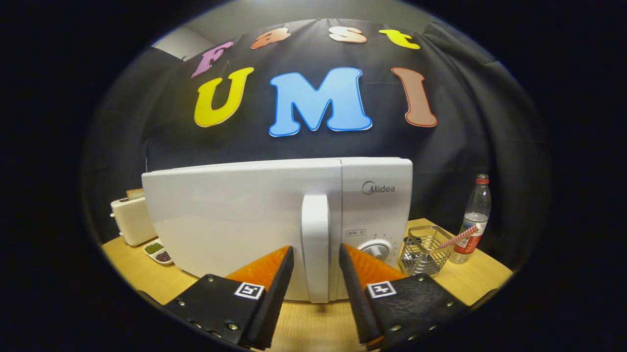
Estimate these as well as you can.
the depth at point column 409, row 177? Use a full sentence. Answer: The distance between the lens and point column 409, row 177 is 0.126 meters.
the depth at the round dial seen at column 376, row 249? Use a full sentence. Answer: The distance between the lens and the round dial seen at column 376, row 249 is 0.134 meters.
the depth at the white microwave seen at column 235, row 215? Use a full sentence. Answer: The distance between the lens and the white microwave seen at column 235, row 215 is 0.136 meters.
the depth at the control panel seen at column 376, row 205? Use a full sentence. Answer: The distance between the lens and the control panel seen at column 376, row 205 is 0.131 meters.
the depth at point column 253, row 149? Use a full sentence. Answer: The distance between the lens and point column 253, row 149 is 0.487 meters.
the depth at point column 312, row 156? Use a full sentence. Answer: The distance between the lens and point column 312, row 156 is 0.473 meters.
